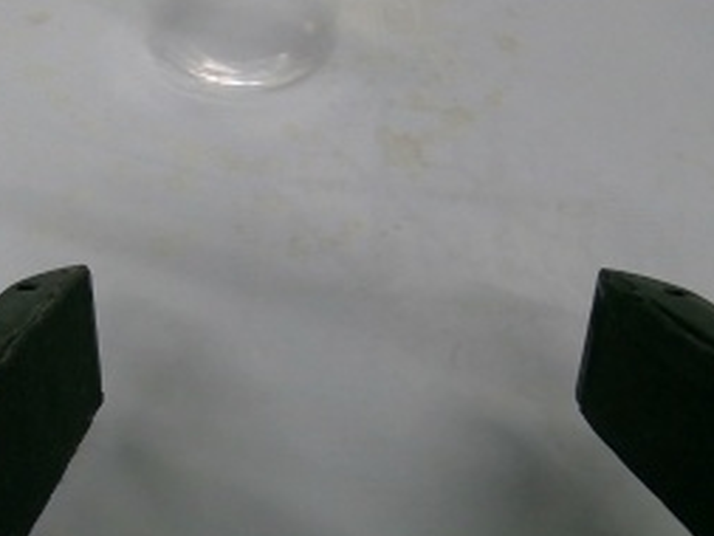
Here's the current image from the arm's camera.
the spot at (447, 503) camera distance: 11.2 centimeters.
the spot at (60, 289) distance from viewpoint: 7.8 centimeters.
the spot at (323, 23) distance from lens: 17.1 centimeters.
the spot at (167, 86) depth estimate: 15.2 centimeters.
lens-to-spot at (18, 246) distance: 12.3 centimeters.
